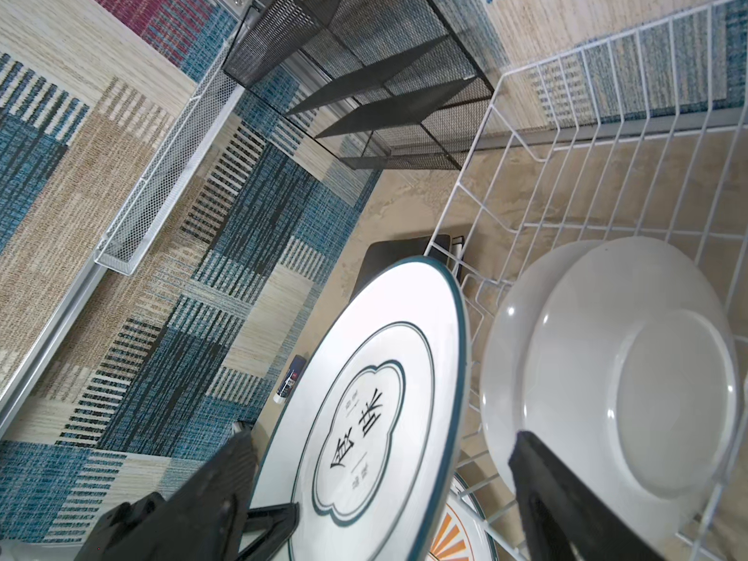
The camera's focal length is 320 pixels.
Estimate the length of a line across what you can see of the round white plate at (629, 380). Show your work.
Actual span ≈ 15.6 cm
Edge pixels: (551, 293), (725, 453)
Apparent span = √((725 − 551)² + (453 − 293)²) = 236 px
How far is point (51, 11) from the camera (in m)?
0.492
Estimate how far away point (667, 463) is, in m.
0.197
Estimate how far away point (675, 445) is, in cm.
19.9
